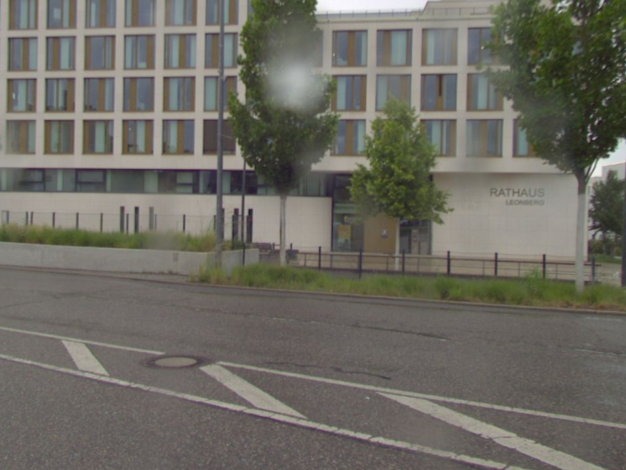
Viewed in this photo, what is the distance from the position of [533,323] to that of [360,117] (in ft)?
133

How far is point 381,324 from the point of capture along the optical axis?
33.1 feet

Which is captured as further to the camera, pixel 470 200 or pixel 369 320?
pixel 470 200

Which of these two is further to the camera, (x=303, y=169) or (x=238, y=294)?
(x=303, y=169)

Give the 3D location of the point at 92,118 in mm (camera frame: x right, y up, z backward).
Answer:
(-17350, 8912, -50058)

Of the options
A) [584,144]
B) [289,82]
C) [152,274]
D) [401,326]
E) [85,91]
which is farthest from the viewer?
[85,91]

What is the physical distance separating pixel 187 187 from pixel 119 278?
33.8 m

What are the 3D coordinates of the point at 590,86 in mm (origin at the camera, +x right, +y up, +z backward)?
(5633, 2981, -14266)

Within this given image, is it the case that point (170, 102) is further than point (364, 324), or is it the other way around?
point (170, 102)

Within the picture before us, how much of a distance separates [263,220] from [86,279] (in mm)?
34126

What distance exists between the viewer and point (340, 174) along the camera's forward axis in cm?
5135

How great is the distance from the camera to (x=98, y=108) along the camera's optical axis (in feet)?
165

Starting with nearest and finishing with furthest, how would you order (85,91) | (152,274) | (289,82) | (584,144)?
1. (584,144)
2. (289,82)
3. (152,274)
4. (85,91)

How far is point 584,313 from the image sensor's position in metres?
11.6

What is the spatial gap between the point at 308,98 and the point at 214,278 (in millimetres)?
5231

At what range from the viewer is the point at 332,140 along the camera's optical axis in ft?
56.9

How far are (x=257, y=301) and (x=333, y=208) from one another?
4041 cm

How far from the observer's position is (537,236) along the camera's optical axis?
50.2 m

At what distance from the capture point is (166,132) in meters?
50.2

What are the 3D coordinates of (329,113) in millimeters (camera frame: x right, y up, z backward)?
(380, 2863, -16108)

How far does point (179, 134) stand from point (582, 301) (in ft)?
134

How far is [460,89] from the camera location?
49.4 m

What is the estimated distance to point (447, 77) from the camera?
163ft
